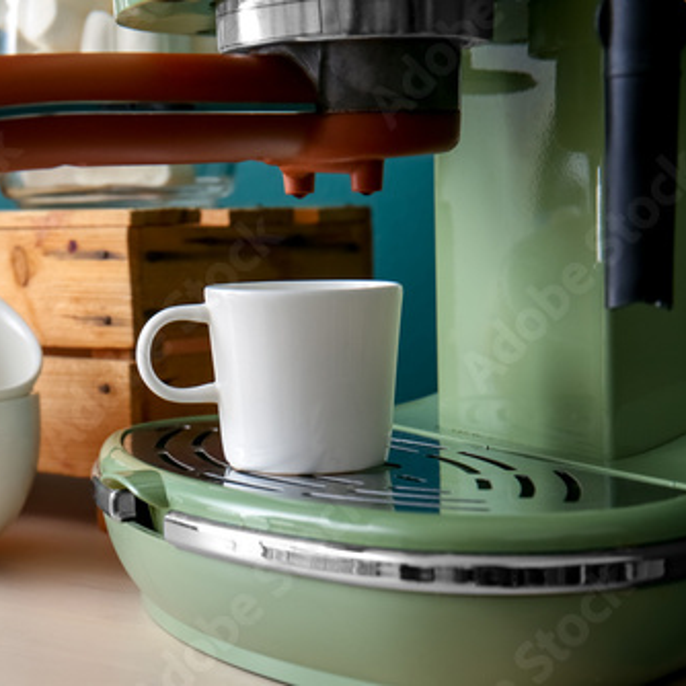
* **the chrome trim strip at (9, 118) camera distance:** 20.1 in
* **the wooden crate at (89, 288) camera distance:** 28.3 in
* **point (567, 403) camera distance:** 23.1 in
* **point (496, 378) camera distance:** 24.0 in
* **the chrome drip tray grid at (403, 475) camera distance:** 22.5 in
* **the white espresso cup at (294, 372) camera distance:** 22.4 in
